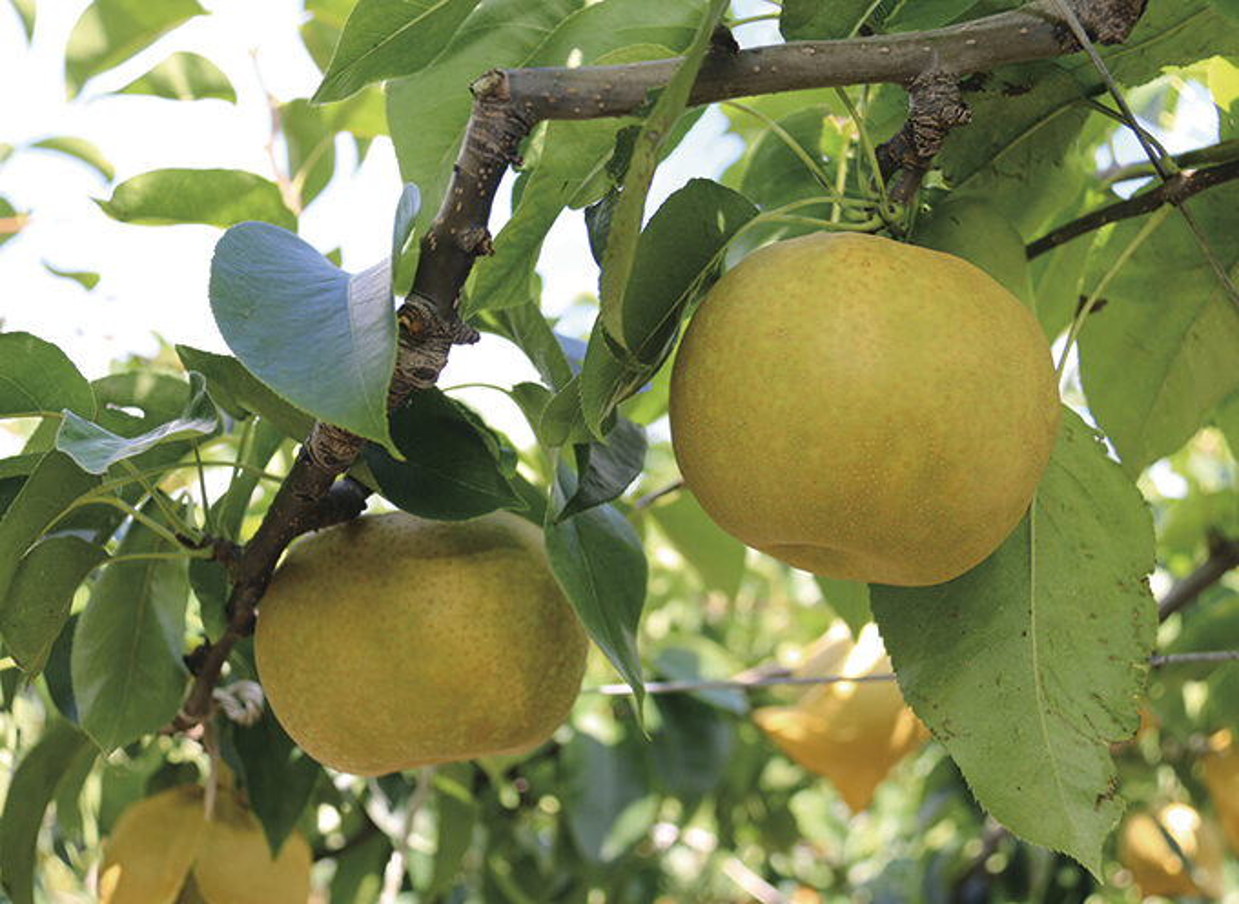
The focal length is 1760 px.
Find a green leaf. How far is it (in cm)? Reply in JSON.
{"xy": [1039, 653], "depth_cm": 47.3}
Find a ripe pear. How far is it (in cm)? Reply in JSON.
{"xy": [864, 409], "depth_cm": 40.6}
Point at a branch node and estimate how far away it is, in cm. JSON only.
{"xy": [922, 132], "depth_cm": 44.1}
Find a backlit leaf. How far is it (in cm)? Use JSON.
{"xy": [307, 325], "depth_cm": 39.3}
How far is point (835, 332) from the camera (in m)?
0.412
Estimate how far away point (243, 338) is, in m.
0.385
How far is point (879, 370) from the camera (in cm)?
40.7
